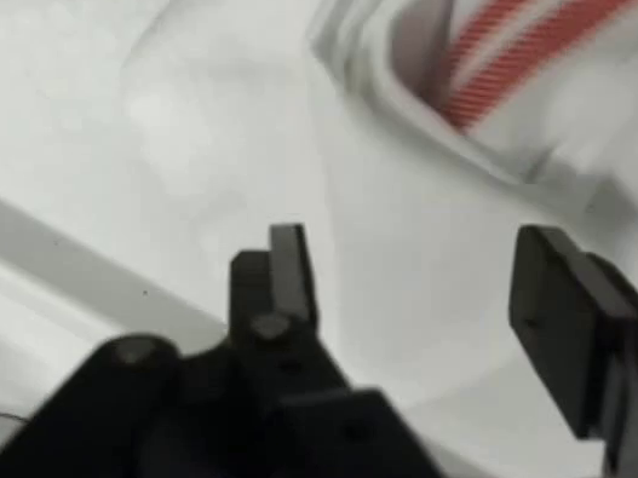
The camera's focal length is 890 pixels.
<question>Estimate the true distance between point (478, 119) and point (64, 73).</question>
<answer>Looks like 13 cm.</answer>
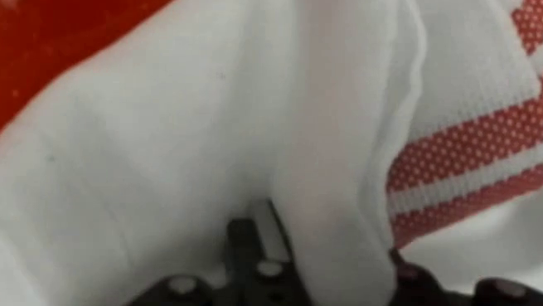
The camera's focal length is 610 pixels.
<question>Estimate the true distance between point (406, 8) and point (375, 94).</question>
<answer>Looks like 2 cm.</answer>
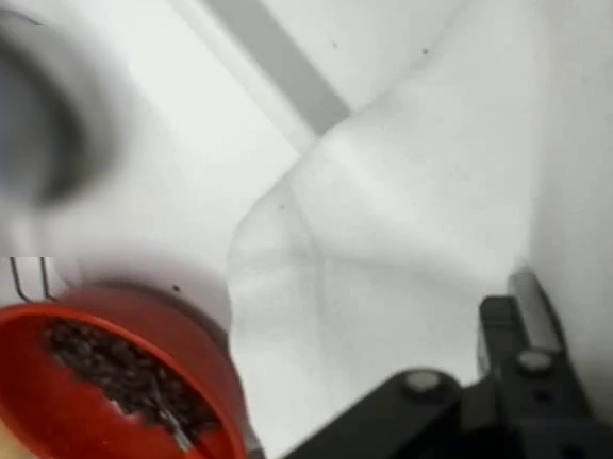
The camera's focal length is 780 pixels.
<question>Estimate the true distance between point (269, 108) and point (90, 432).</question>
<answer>Looks like 29 cm.</answer>
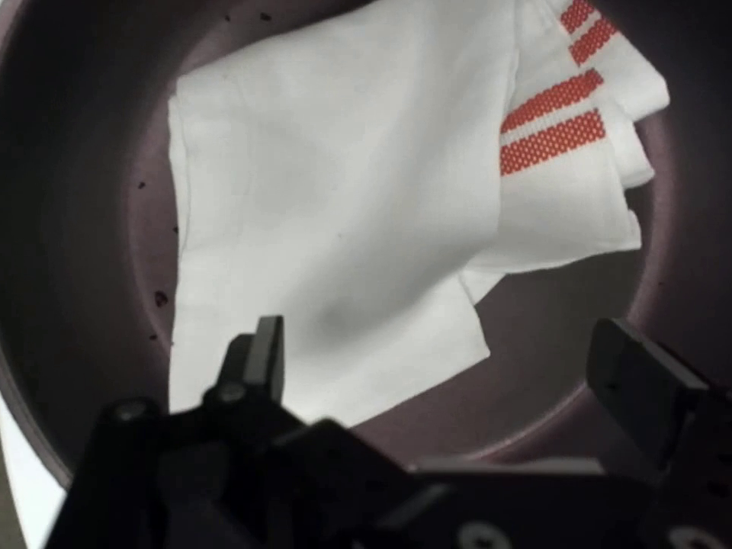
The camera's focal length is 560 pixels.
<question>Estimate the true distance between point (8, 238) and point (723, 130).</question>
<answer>Looks like 28 cm.</answer>
